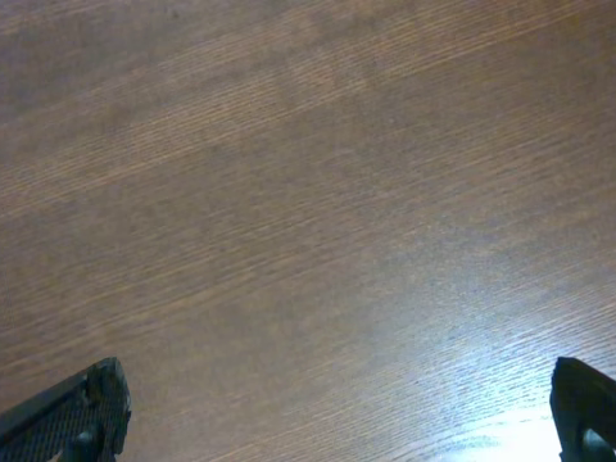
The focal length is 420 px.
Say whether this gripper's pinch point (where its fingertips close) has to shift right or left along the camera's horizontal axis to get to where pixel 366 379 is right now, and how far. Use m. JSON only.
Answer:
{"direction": "right", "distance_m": 0.037}

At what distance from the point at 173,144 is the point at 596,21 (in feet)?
1.049

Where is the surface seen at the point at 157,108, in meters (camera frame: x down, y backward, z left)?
(-0.083, -0.287, 0.102)

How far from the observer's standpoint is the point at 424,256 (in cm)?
29.2

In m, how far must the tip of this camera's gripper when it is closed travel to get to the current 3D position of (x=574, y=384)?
0.052

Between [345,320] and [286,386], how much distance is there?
62 mm

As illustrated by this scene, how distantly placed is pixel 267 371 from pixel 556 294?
0.215 m

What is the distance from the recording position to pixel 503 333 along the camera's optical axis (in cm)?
29.3

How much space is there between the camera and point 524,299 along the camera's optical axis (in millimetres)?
293

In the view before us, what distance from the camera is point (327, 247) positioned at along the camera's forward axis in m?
0.290

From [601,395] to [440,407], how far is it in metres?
0.241

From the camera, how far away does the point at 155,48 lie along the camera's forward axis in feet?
0.942

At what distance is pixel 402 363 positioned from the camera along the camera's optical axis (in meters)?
0.291

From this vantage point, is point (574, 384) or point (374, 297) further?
point (374, 297)

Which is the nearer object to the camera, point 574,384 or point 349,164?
point 574,384

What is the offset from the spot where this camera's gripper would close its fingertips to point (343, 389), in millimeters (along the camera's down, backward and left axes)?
(76, -196, -20)

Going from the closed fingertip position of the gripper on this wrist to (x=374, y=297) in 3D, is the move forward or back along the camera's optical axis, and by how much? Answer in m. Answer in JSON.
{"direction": "forward", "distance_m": 0.196}

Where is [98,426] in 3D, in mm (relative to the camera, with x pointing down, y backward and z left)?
(40, -86, 42)

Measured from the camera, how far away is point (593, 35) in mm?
295

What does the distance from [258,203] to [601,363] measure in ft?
0.908

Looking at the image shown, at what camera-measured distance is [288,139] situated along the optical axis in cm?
28.9

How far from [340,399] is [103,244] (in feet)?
0.637

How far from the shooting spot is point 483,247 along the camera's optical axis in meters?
0.293

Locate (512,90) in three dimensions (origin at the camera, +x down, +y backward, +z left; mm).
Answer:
(-102, -293, -149)

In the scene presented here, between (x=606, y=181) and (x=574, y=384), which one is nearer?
(x=574, y=384)
